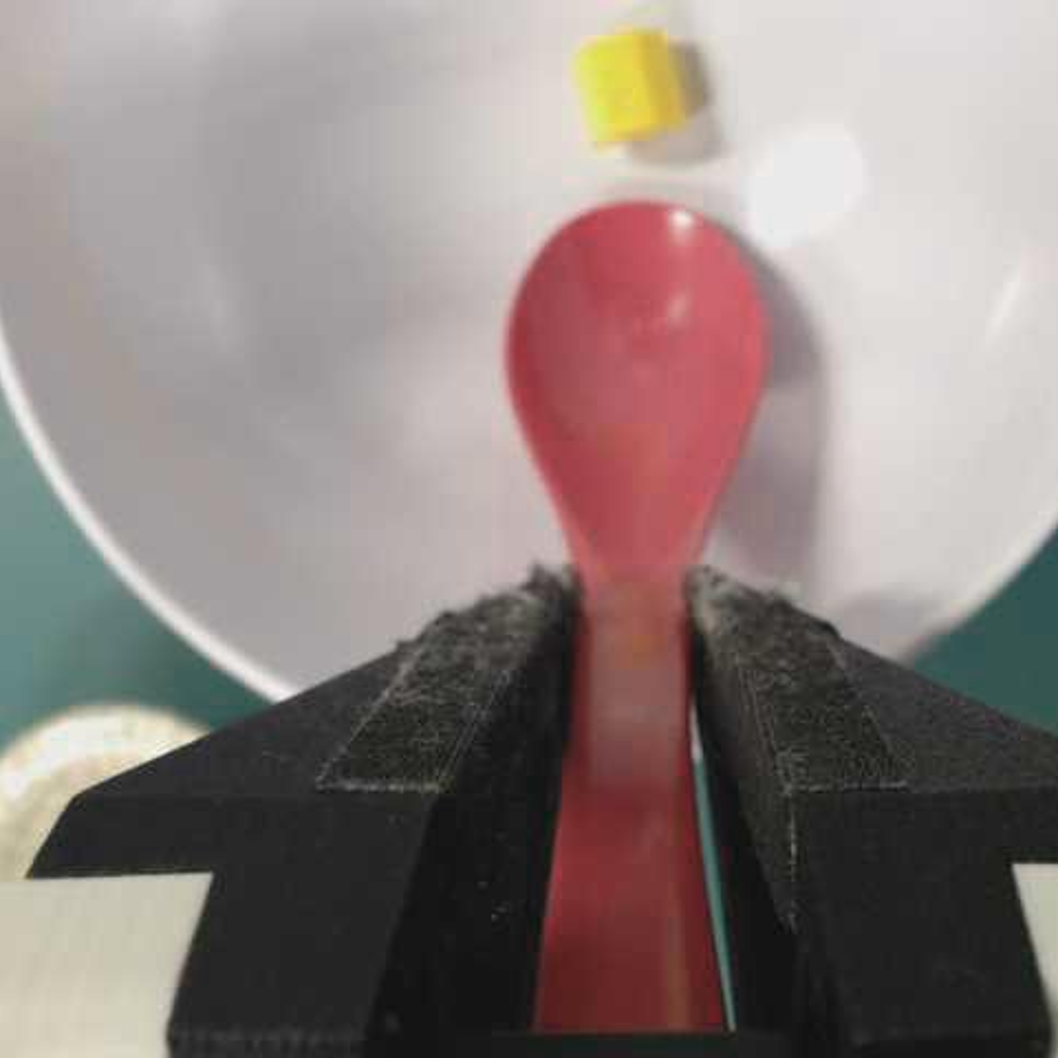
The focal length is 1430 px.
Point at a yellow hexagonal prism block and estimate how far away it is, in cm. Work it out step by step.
Position in the image: (629, 84)
Edges: (582, 97), (680, 73)
Apparent size = √((680 - 582)² + (97 - 73)²) = 101 px
Actual size ≈ 1.6 cm
Depth = focal length · actual size / apparent size = 1430 · 1.6 / 101 = 22.7 cm
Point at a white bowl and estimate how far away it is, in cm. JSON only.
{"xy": [296, 331], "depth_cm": 21.9}
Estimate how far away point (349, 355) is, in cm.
22.3
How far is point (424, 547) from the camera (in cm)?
21.3
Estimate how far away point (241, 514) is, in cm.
20.1
